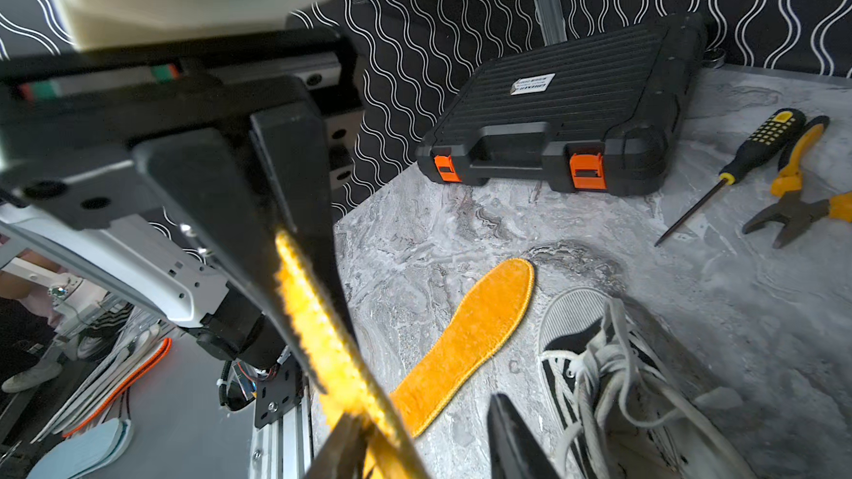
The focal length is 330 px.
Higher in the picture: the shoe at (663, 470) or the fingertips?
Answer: The fingertips.
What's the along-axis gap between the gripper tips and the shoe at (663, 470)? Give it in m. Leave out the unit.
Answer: 0.071
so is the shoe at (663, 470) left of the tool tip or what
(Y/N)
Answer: N.
